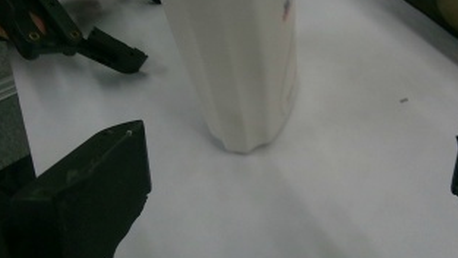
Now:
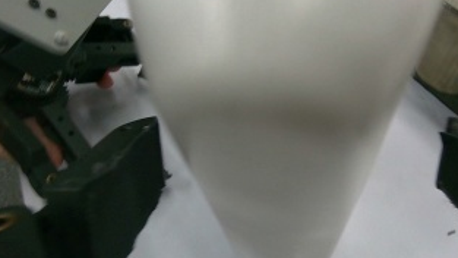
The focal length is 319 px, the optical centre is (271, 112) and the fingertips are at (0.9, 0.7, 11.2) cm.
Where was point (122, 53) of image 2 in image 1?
out of view
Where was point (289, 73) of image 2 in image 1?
out of view
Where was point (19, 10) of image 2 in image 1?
out of view
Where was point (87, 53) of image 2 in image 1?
out of view
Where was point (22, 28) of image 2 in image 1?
out of view
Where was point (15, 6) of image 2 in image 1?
out of view
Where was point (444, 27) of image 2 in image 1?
out of view
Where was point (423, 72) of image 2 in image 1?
out of view
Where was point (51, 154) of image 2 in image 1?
[34, 20]
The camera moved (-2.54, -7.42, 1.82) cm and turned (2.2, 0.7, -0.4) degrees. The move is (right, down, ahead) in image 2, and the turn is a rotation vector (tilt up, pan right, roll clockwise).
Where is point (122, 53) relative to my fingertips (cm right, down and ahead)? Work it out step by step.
Same point in image 1: out of view, so can't triangulate
Depth ≈ 22.8 cm
Right of the camera = (x - centre x) * depth / focal length = (122 - 271) * 22.8 / 319 = -10.6 cm
Down from the camera = (y - centre y) * depth / focal length = (53 - 112) * 22.8 / 319 = -4.2 cm
From the fingertips = (right, down, depth) - fingertips = (-10.6, -4.2, 22.8) - (0.9, 0.7, 11.2) = (-11.5, -4.9, 11.6) cm
Between the fingers? no
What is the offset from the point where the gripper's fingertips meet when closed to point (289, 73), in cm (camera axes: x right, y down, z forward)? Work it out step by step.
Same point in image 1: out of view, so can't triangulate
Depth ≈ 11.4 cm
Right of the camera = (x - centre x) * depth / focal length = (289 - 271) * 11.4 / 319 = 0.6 cm
Down from the camera = (y - centre y) * depth / focal length = (73 - 112) * 11.4 / 319 = -1.4 cm
From the fingertips = (right, down, depth) - fingertips = (0.6, -1.4, 11.4) - (0.9, 0.7, 11.2) = (-0.3, -2.1, 0.2) cm
Between the fingers? no
